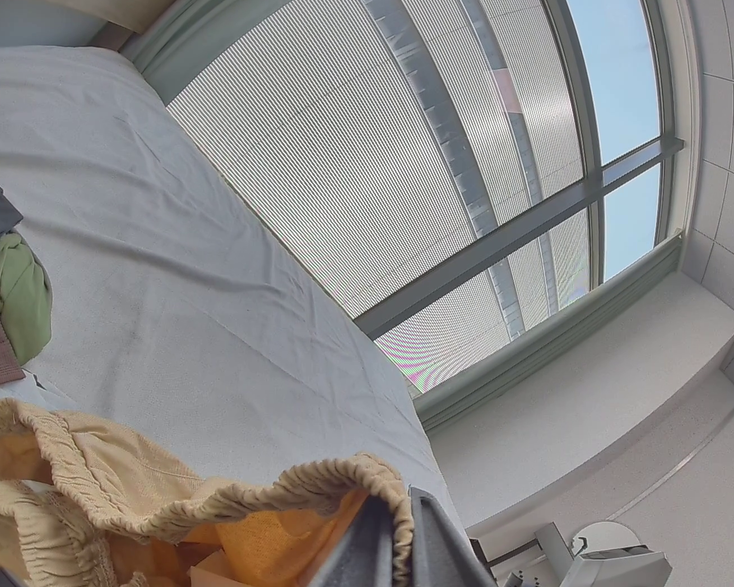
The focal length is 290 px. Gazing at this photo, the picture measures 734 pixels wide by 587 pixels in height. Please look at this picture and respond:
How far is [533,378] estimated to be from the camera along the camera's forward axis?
76.07 inches

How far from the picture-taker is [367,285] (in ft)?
4.916

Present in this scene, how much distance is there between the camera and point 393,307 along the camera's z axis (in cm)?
154.4

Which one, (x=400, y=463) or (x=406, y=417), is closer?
(x=400, y=463)

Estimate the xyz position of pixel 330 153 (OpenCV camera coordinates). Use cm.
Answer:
(-14.8, -56.0, 112.3)

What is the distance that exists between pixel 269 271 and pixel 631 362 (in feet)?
7.914

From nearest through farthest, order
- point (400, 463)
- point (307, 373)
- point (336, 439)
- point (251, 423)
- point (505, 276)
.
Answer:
1. point (251, 423)
2. point (336, 439)
3. point (307, 373)
4. point (400, 463)
5. point (505, 276)

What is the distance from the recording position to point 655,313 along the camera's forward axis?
1708 millimetres

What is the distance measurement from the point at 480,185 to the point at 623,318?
5.730 feet

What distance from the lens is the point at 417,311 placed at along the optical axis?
59.56 inches

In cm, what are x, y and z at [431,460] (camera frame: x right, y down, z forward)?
(28.2, 74.1, 114.3)

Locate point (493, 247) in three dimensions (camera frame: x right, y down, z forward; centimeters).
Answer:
(66.0, -25.5, 145.8)

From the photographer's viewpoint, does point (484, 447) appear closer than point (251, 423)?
No

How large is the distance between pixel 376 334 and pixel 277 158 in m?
0.953

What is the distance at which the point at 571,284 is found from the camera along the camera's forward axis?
1.762 meters

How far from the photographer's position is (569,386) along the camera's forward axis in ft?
5.714

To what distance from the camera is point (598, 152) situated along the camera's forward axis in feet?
4.322

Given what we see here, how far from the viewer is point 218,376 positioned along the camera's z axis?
0.418 m

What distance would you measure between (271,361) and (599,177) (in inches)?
77.99

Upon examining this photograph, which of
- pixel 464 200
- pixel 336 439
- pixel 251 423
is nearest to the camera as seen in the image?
pixel 251 423

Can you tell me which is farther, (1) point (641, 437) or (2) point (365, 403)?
(1) point (641, 437)

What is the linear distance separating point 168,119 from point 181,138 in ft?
0.263

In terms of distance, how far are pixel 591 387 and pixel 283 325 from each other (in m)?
2.116
